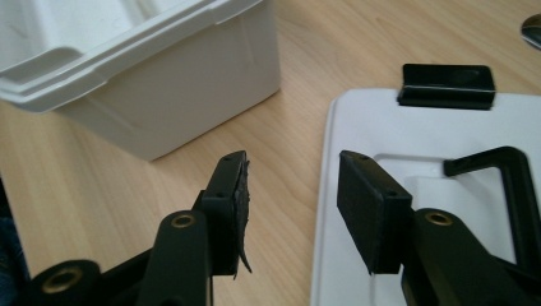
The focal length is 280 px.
Q1. Between the point at (289,50) and the point at (297,138), what's the distance, in m? A rough figure will do.
A1. approximately 0.10 metres

Q2. What's the distance to the point at (304,254) from the camera position, in m? A rough figure will do.
A2. approximately 0.22 metres

Q3. i need the depth for the point at (95,162)
Report lengths in m. A rough figure will do.
A3. approximately 0.28 metres

Q4. The point at (310,83) is it farther from camera than the point at (380,278)?
A4. yes

